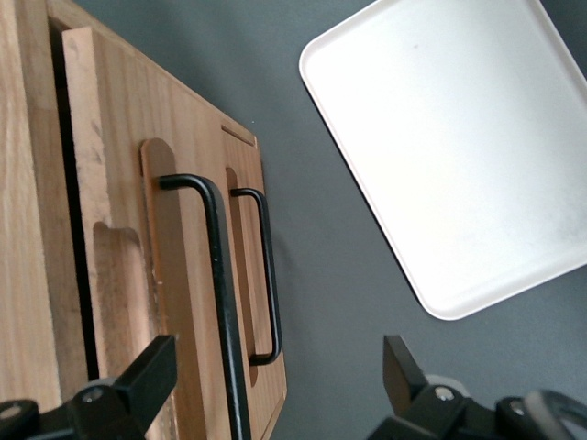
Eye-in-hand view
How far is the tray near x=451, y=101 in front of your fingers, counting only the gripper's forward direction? Around 28.9 cm forward.
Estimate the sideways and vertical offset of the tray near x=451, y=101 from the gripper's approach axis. Shift 19.2 cm right and 16.1 cm up.
